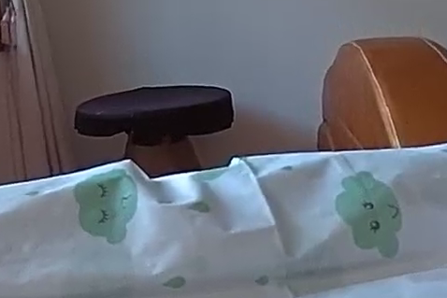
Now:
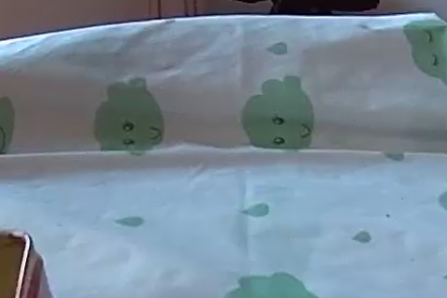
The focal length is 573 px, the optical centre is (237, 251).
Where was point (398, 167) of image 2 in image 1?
out of view
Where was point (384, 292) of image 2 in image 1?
out of view
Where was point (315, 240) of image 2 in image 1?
out of view
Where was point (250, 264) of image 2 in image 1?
out of view
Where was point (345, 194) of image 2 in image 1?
out of view
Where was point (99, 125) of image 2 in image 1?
out of view
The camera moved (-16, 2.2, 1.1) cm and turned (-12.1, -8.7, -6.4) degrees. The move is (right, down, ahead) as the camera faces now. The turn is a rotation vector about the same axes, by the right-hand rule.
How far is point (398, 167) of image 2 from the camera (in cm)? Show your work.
Same point in image 1: out of view, so can't triangulate
Depth ~ 32.5 cm
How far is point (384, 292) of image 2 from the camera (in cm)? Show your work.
Same point in image 1: out of view, so can't triangulate
Depth ~ 23.5 cm
